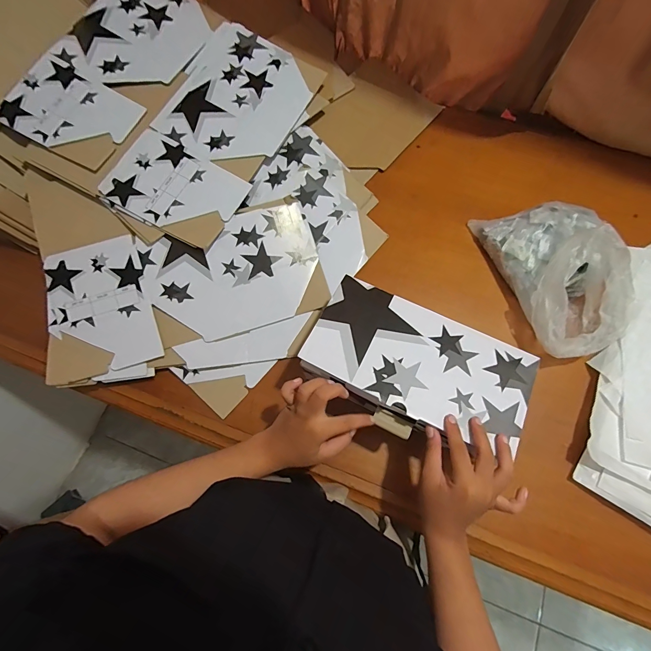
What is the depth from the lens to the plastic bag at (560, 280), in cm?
53.3
